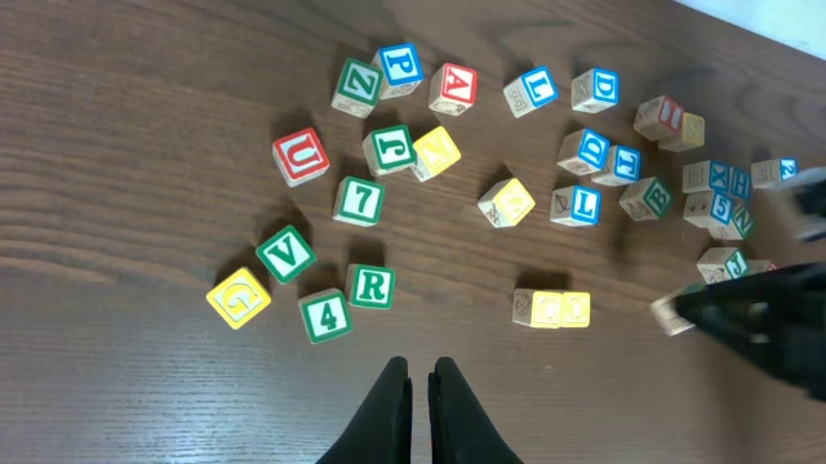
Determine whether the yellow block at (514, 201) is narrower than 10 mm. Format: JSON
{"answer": false}
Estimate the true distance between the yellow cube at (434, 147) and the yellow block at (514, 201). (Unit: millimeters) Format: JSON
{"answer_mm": 81}
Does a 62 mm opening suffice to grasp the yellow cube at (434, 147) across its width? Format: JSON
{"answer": true}
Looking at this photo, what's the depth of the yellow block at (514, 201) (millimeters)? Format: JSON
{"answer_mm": 348}
